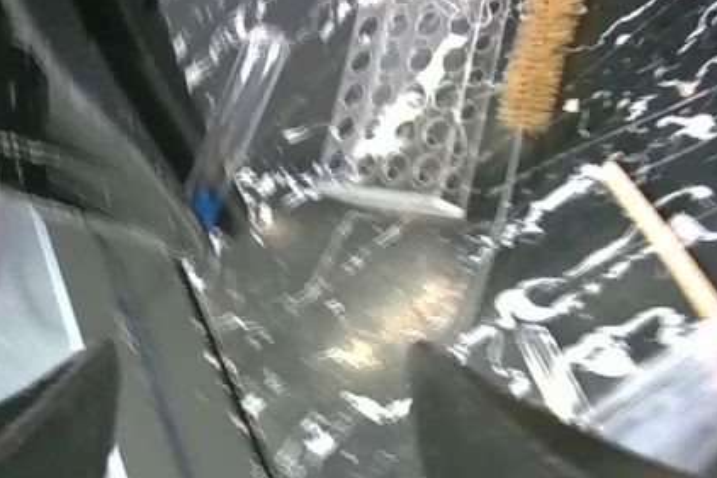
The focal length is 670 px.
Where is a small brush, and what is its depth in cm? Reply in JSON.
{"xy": [553, 7], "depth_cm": 31.7}
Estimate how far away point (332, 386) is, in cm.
38.9
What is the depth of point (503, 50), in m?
0.347
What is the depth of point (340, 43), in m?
0.419
